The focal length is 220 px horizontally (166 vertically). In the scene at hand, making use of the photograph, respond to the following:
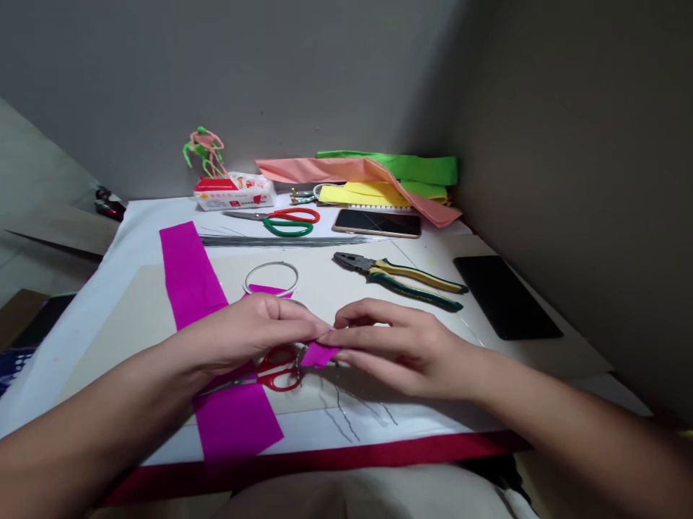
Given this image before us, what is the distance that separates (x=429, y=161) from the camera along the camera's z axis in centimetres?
48.0

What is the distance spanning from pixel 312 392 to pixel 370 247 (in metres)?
0.285

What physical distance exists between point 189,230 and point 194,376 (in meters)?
0.410

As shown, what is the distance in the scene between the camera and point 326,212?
48.6 cm

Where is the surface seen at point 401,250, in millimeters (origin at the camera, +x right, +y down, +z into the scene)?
(94, -20, 394)

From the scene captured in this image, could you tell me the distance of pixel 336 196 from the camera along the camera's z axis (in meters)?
0.505

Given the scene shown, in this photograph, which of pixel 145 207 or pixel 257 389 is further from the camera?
pixel 145 207

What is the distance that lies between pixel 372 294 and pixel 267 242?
23.7 centimetres

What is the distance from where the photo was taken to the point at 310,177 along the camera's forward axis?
52.7 centimetres

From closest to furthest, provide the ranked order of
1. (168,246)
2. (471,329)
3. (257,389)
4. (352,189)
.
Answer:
(257,389) < (471,329) < (168,246) < (352,189)

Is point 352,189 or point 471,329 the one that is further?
point 352,189

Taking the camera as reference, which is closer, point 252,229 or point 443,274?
point 443,274

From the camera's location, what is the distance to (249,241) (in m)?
0.423

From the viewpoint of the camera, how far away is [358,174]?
20.66 inches

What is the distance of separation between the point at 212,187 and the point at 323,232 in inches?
10.93

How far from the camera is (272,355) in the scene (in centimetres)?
25.6

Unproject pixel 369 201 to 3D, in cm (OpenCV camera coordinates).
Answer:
(5.1, -17.2, 50.2)

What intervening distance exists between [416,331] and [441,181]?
1.448 ft

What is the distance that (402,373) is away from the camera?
0.543ft

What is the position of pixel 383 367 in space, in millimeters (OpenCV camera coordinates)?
(27, 108, 169)

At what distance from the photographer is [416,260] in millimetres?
375

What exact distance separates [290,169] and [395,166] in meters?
0.246

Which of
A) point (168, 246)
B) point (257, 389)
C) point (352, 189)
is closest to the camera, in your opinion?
point (257, 389)
